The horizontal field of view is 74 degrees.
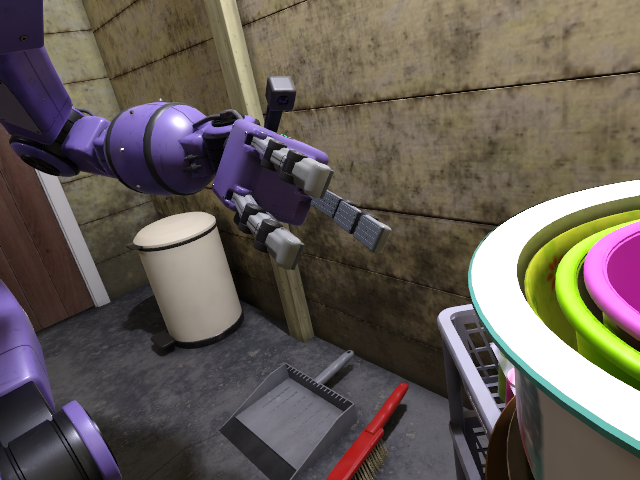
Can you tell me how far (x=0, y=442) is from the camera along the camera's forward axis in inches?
14.97

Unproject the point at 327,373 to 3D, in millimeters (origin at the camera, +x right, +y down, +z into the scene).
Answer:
(18, 318, 1018)

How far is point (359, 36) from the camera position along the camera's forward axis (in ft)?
2.442

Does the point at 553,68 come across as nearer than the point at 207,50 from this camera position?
Yes

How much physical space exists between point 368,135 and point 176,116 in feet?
1.314

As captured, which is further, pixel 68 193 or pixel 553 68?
pixel 68 193

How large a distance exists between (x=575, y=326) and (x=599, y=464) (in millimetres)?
54

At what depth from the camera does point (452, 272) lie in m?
0.794

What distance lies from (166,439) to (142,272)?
3.358 ft

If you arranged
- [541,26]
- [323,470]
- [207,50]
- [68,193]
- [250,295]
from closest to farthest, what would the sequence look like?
[541,26]
[323,470]
[207,50]
[250,295]
[68,193]

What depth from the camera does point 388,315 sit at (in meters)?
0.978

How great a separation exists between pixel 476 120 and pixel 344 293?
1.825 feet

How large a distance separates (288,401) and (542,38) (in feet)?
2.895

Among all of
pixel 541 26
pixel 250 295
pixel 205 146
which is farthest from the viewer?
pixel 250 295

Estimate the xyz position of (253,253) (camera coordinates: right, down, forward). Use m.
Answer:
(-0.210, 0.043, 1.349)

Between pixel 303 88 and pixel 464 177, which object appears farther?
pixel 303 88

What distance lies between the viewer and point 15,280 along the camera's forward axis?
5.146 feet

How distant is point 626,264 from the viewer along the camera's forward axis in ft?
0.794

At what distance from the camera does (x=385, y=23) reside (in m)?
0.698

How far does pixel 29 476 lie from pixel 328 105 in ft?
2.418

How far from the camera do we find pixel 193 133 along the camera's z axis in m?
0.524

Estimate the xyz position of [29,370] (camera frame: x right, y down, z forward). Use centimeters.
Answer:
(-30.0, 13.5, 44.2)

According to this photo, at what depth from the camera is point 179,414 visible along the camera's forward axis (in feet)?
3.496
